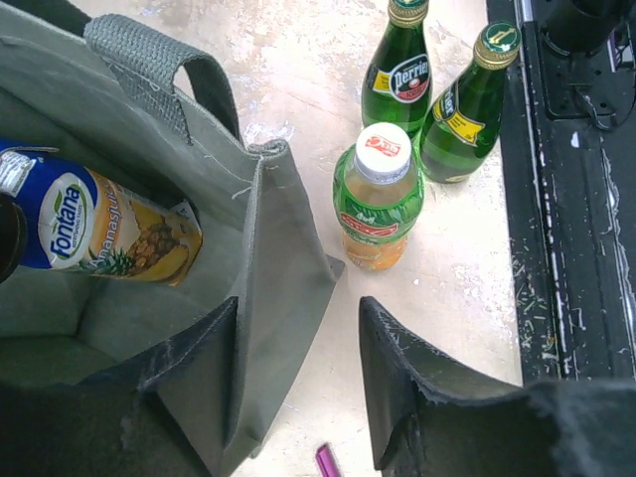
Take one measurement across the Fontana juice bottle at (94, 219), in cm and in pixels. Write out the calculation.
True size ≈ 7.2 cm
Edges: (84, 272), (104, 176)
Apparent size = √((104 − 84)² + (272 − 176)²) = 98 px
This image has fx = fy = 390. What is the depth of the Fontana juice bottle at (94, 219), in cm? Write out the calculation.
Distance = focal length × true size / apparent size = 390 × 7.2 / 98 = 28.7 cm
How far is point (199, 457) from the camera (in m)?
0.089
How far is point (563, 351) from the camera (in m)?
0.370
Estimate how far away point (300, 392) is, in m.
0.390
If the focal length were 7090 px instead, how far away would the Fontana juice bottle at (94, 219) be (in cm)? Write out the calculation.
Distance = focal length × true size / apparent size = 7090 × 7.2 / 98 = 520.9 cm
